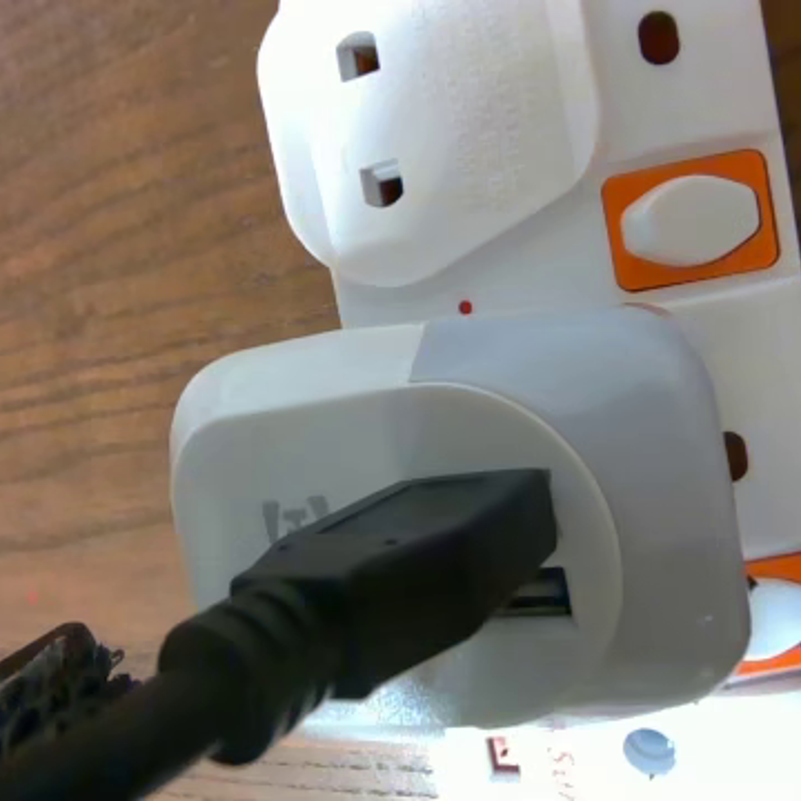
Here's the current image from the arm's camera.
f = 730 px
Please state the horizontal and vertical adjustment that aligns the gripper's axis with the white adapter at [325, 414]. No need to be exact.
Getting the TCP in line with the white adapter at [325, 414] takes 0.01 metres left and 0.04 metres up.

